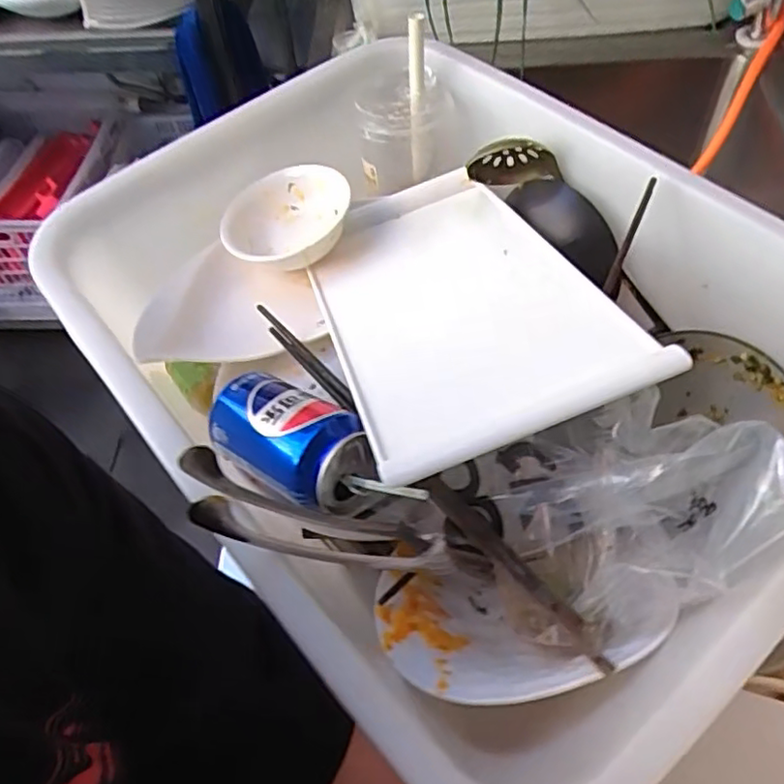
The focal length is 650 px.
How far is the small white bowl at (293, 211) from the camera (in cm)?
56.0
